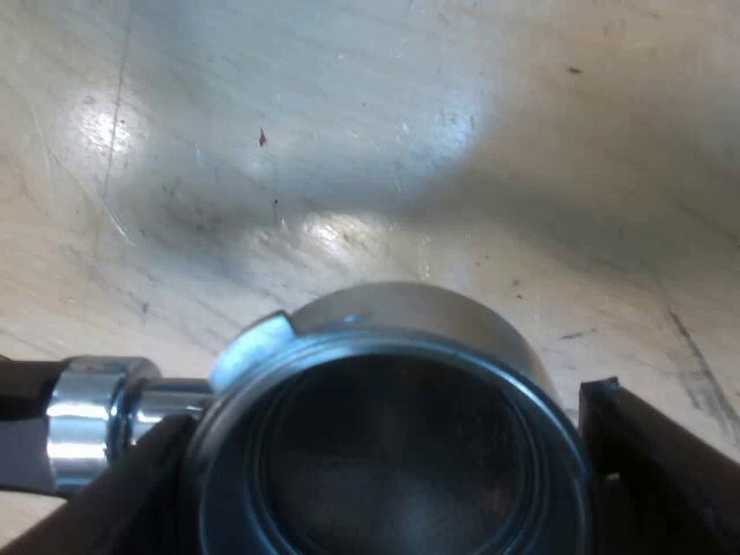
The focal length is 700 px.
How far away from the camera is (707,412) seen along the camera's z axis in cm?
23.4

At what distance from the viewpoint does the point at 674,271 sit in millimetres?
224

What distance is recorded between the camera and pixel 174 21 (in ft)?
0.773

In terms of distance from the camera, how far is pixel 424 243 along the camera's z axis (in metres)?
0.239

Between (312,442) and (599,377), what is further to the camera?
(599,377)

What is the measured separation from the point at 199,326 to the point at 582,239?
0.142m

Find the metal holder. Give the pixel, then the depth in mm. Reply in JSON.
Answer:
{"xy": [394, 451], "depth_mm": 126}

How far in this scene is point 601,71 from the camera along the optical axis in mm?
212

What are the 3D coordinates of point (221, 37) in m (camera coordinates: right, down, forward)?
(-0.052, -0.083, 0.234)

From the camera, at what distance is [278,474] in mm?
125

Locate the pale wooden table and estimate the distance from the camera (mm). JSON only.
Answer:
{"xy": [347, 139], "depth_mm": 234}

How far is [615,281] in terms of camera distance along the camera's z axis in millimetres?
229

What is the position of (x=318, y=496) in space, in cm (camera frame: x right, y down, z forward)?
(-1.1, 3.7, 12.6)

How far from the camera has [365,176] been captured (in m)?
0.237

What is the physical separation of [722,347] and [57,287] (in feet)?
0.788

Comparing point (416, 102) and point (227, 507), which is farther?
point (416, 102)

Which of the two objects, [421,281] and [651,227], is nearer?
[651,227]

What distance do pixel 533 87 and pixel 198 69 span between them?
11.1 centimetres

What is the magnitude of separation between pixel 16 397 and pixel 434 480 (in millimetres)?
80
